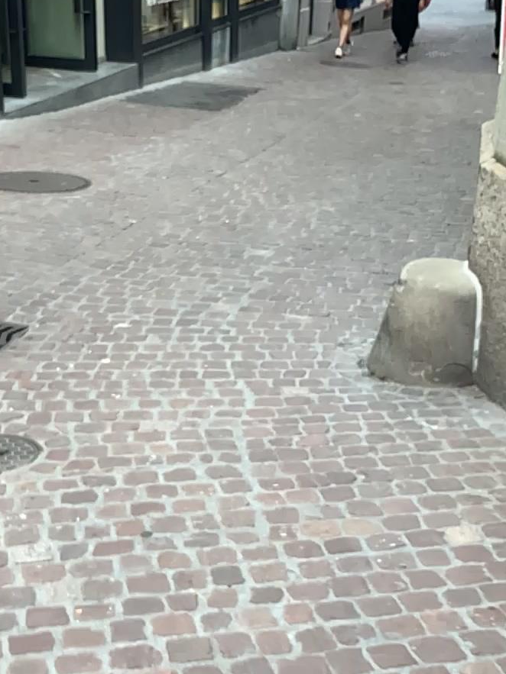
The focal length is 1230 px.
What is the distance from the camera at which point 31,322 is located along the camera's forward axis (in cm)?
497

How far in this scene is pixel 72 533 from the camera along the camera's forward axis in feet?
10.5

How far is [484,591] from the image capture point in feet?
9.58

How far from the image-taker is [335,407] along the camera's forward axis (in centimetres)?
408

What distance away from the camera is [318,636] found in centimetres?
272

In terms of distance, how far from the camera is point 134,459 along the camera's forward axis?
3.66 metres
